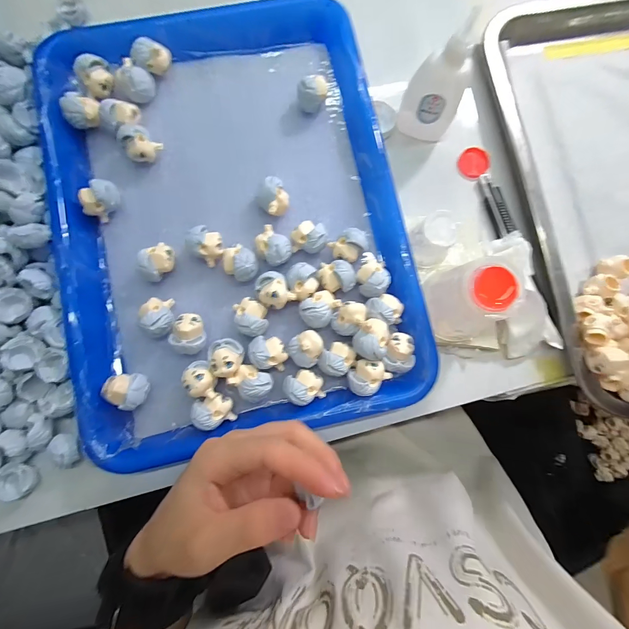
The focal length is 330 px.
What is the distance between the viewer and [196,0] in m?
0.307

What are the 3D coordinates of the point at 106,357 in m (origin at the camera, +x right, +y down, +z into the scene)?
(-0.153, 0.031, 0.246)

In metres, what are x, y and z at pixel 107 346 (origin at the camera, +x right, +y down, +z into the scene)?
(-0.153, 0.023, 0.249)

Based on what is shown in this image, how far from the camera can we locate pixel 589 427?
19.25 inches

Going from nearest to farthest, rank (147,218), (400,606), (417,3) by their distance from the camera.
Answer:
(400,606), (147,218), (417,3)

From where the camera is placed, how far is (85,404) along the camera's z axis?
8.89 inches

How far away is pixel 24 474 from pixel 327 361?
22.5 centimetres

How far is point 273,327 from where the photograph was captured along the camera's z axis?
25.2 cm

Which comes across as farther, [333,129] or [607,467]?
[607,467]

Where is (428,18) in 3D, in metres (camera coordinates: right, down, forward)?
(0.106, -0.274, 0.298)

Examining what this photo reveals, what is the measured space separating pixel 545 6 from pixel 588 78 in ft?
0.282

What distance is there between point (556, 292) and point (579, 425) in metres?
0.365

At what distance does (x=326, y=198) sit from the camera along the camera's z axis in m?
0.267

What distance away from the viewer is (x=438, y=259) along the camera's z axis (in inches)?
10.35

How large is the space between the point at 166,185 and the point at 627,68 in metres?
0.418

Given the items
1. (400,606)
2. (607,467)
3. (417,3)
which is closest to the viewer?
(400,606)

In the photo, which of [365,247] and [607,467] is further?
[607,467]

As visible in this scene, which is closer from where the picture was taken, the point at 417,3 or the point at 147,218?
the point at 147,218

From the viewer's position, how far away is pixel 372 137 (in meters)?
0.253

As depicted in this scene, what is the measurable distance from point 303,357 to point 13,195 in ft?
0.759

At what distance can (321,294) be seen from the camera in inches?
9.48

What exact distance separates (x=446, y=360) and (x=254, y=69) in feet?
0.961

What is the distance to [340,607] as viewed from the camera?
0.611 ft
